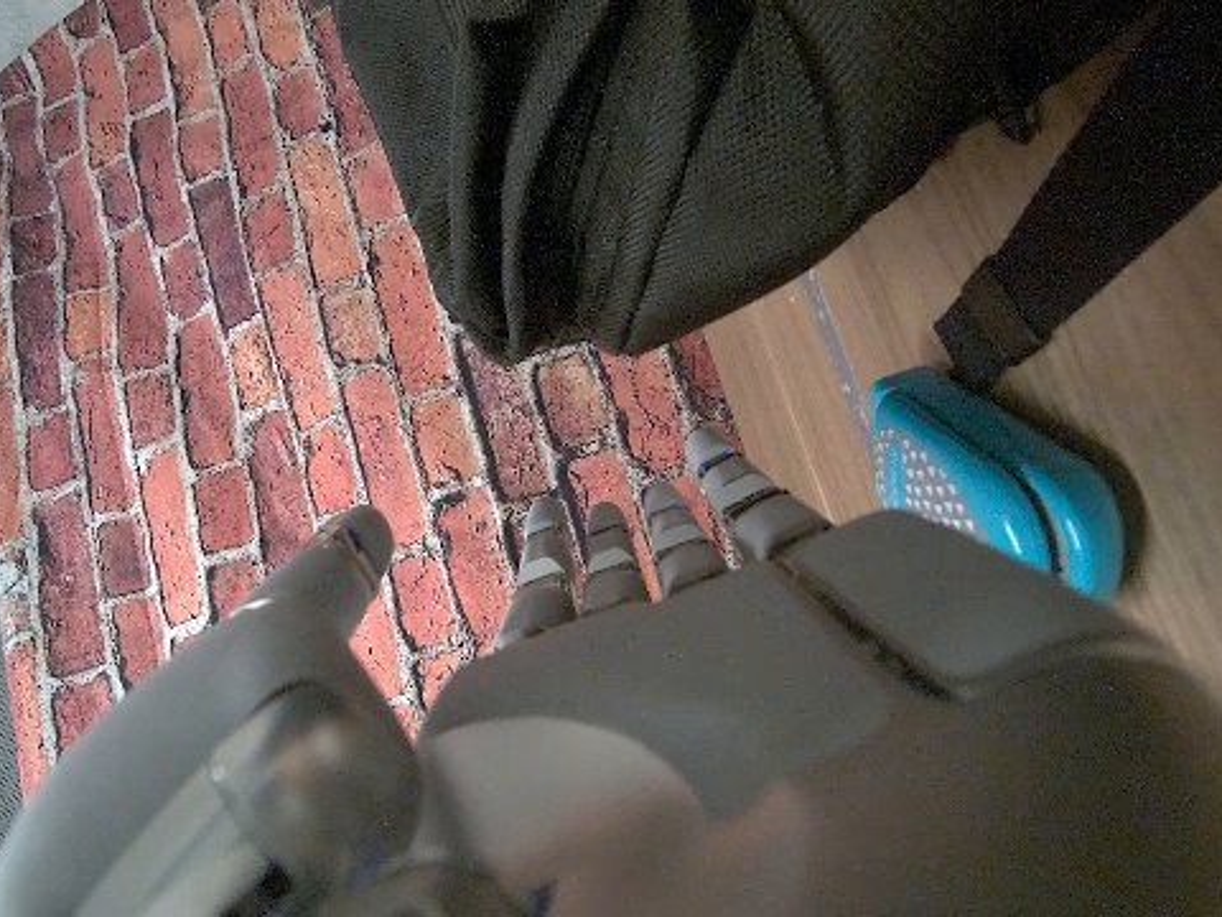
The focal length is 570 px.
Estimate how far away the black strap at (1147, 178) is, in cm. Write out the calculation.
Physical size ≈ 2.9 cm
Opposite edges: (1090, 115), (1182, 217)
Size in pixels = √((1182 − 1090)² + (217 − 115)²) = 137 px
Depth = focal length × physical size / size in pixels = 570 × 2.9 / 137 = 12.1 cm
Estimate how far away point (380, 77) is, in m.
0.251
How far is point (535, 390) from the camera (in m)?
0.585
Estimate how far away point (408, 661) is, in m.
0.574
